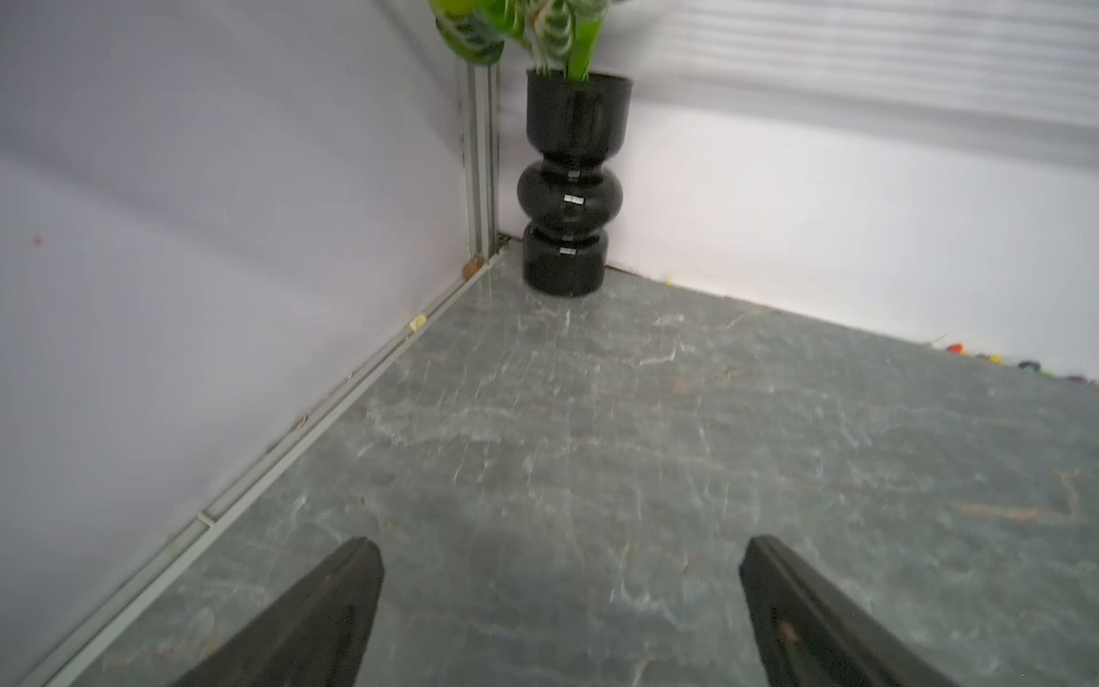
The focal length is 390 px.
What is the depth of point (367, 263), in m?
0.34
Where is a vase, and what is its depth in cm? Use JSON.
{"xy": [570, 194], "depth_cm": 34.6}
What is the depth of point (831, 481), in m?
0.26
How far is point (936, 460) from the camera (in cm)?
27.5
